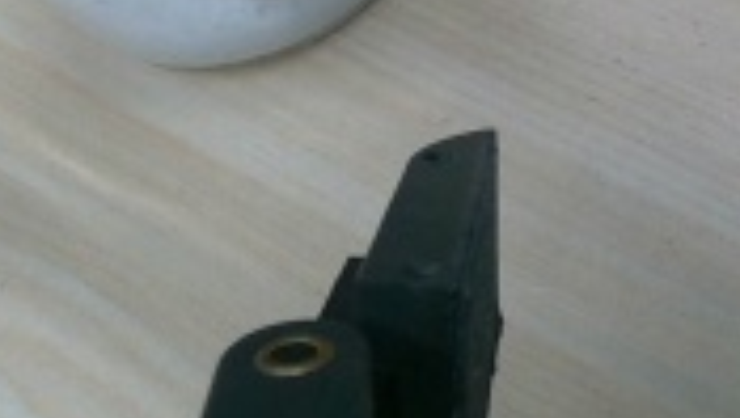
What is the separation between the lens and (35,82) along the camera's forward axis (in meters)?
0.18

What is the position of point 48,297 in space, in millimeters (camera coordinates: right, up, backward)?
(-52, -14, -168)

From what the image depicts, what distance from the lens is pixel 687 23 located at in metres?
0.15

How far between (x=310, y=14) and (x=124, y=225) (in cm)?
4.8

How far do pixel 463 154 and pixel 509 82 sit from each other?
0.217 feet

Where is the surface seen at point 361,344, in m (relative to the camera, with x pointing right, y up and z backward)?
(0.000, -0.010, -0.074)

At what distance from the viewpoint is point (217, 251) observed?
0.16 m

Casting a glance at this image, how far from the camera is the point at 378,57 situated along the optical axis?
167 millimetres

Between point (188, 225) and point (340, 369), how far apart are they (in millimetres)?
100

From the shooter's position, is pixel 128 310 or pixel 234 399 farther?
pixel 128 310

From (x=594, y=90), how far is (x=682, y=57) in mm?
17

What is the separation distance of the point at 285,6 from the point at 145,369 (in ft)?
0.21

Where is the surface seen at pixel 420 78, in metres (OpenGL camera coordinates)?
(0.010, 0.023, -0.164)

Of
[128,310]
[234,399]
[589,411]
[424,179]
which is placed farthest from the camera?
[128,310]

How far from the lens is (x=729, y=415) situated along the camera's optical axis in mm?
134

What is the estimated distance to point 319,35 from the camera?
16.9 cm

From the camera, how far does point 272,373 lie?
0.07 metres

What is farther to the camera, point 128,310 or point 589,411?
point 128,310

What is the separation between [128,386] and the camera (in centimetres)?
16.0

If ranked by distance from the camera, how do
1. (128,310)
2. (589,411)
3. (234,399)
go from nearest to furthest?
(234,399) → (589,411) → (128,310)

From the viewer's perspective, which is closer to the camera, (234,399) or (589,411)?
(234,399)

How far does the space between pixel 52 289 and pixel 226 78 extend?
46mm

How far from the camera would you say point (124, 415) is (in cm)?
15.9
